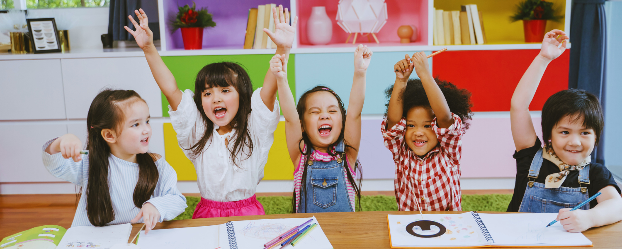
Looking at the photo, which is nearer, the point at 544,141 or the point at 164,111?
the point at 544,141

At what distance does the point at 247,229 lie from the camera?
94 cm

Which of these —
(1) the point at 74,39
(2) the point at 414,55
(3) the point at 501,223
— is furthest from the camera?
(1) the point at 74,39

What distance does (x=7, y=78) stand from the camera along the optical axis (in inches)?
96.0

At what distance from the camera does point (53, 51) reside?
98.5 inches

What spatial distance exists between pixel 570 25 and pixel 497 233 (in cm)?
218

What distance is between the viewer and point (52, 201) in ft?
8.24

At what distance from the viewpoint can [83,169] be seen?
111 cm

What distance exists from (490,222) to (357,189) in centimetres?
60

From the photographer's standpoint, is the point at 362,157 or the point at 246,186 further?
the point at 362,157

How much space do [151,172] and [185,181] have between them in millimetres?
1472

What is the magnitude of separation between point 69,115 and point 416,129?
86.4 inches

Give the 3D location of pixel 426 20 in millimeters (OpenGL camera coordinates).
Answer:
(691, 626, -2363)

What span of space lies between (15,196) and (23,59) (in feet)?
2.97

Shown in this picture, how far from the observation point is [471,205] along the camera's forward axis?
2248 millimetres

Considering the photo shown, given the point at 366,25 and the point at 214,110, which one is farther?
the point at 366,25

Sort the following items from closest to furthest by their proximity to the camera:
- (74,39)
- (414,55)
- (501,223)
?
(501,223) < (414,55) < (74,39)

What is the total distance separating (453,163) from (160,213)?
0.97 m

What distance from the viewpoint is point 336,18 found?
254cm

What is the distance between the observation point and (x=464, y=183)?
2523 millimetres

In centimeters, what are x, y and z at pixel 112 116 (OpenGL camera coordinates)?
(-57, 2, -112)

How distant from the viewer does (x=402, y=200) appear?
142cm

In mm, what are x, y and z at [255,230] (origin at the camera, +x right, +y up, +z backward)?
(-132, -253, -938)
